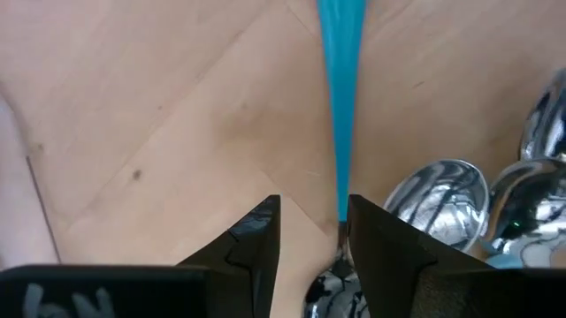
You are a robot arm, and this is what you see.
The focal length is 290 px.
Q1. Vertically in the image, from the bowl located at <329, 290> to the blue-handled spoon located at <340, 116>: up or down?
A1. Up

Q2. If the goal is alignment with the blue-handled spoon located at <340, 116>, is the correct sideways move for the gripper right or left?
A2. Right

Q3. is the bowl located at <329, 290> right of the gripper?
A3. Yes

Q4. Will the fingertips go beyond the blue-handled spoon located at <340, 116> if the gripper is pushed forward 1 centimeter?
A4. No

